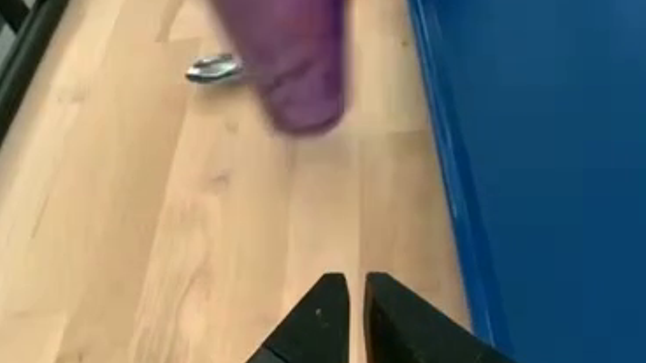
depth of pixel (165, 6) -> 543 mm
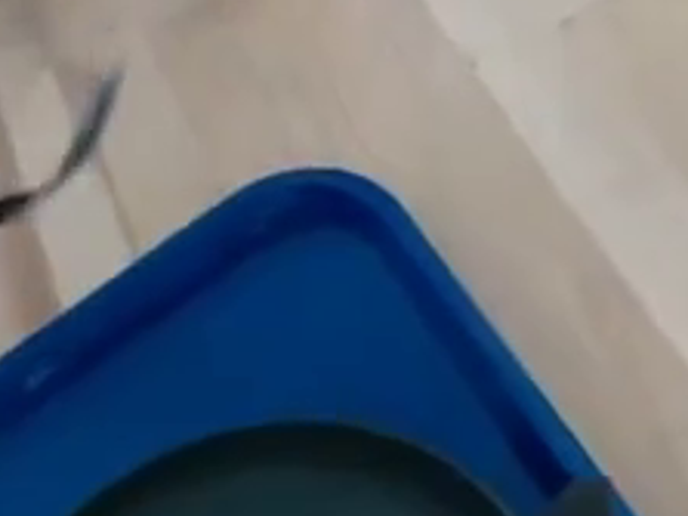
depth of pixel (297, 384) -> 437 mm
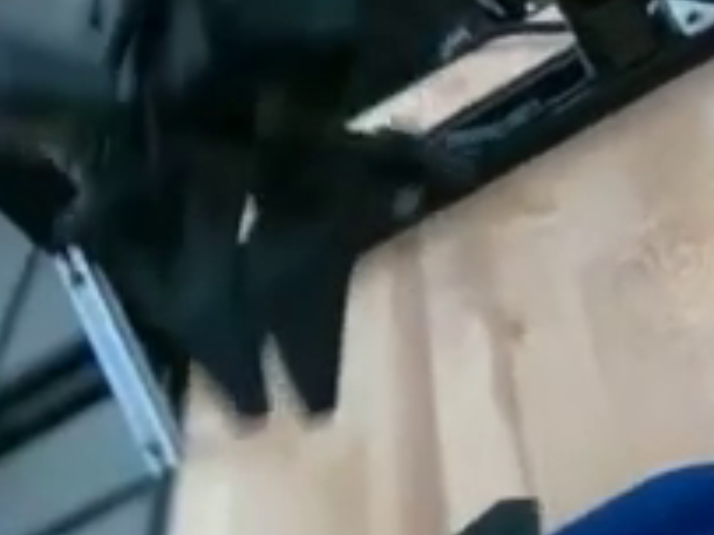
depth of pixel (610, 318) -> 571 mm
